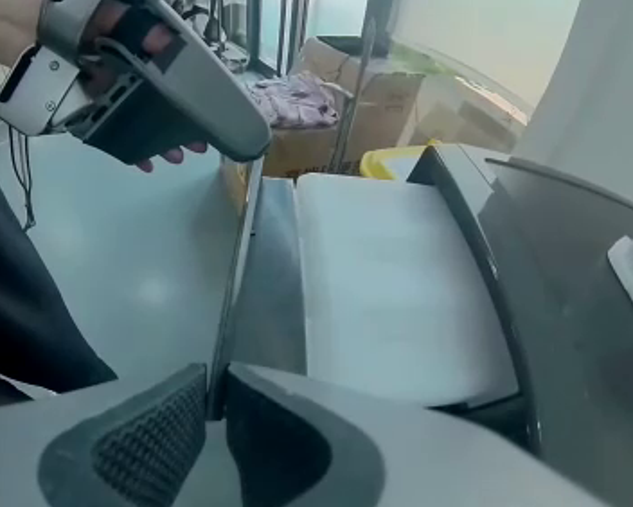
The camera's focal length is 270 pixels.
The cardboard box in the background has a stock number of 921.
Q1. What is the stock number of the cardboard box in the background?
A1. The cardboard box's stock number is 921.

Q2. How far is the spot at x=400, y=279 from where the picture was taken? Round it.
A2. about 18 centimetres

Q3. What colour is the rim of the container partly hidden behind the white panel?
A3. The rim is yellow.

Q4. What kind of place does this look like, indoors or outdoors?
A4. Indoors, in a room with a smooth floor

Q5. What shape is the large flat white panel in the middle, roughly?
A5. Roughly rectangular

